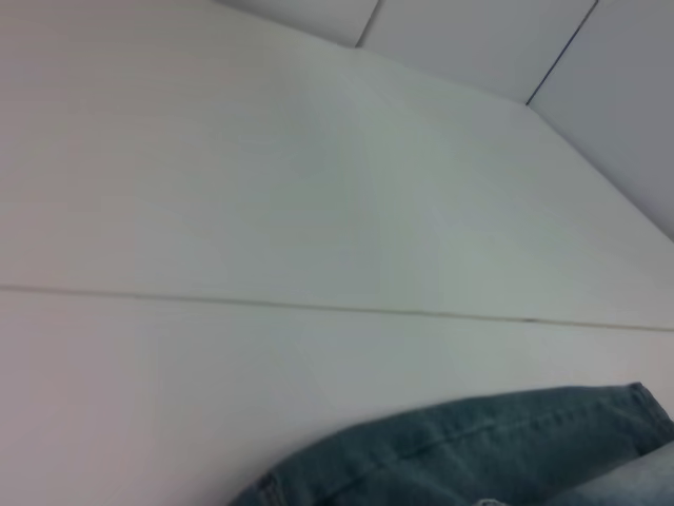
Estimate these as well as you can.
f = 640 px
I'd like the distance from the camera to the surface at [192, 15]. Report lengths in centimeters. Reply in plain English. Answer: Relative to the camera, the surface at [192, 15] sits at a depth of 80.7 centimeters.
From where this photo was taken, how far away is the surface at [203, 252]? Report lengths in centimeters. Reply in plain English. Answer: The surface at [203, 252] appears at a camera distance of 45.4 centimeters.
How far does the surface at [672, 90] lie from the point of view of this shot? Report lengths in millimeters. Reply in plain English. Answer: The surface at [672, 90] appears at a camera distance of 1007 millimeters.
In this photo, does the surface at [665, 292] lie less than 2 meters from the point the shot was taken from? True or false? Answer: true
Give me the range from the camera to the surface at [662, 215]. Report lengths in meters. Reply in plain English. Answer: From the viewpoint of this photo, the surface at [662, 215] is 1.017 meters away.
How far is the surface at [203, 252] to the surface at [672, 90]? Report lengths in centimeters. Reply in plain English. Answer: The straight-line distance between the surface at [203, 252] and the surface at [672, 90] is 87.0 centimeters.
